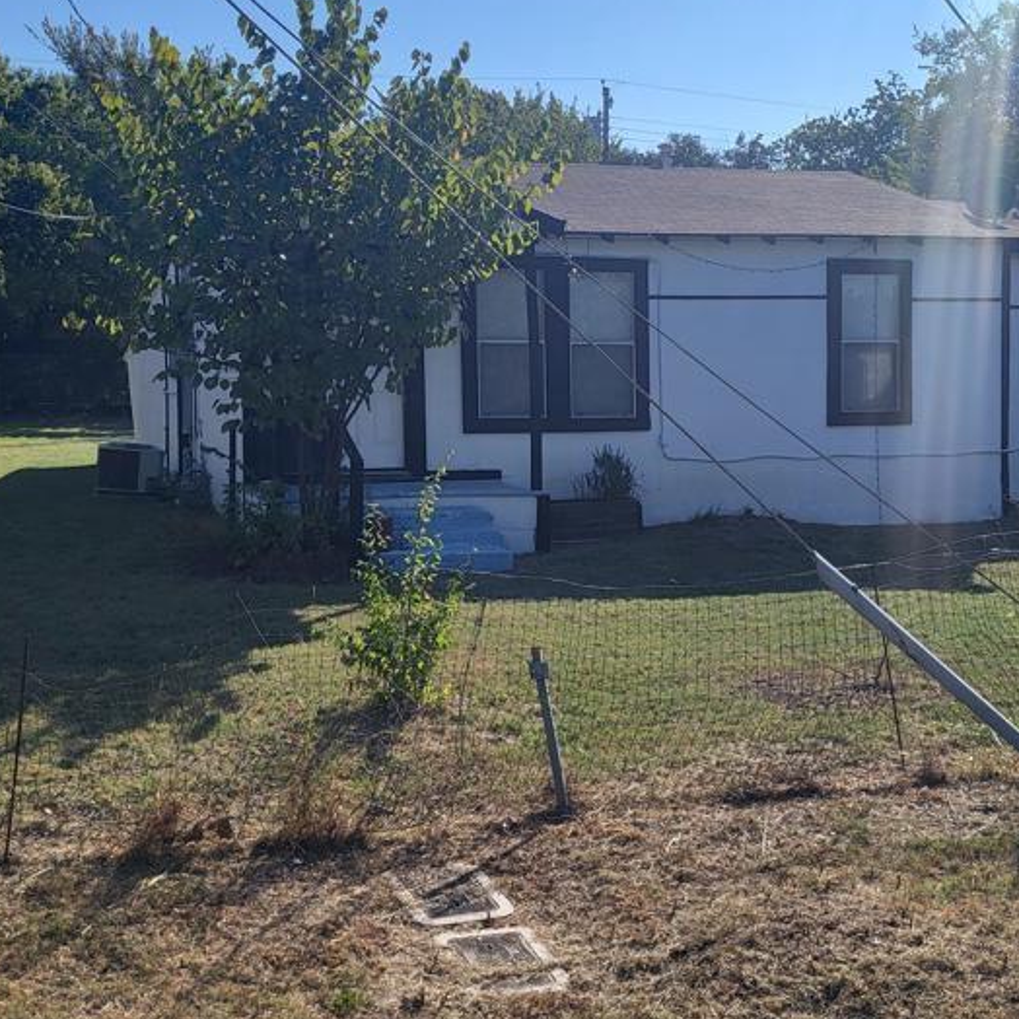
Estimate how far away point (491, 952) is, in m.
4.629
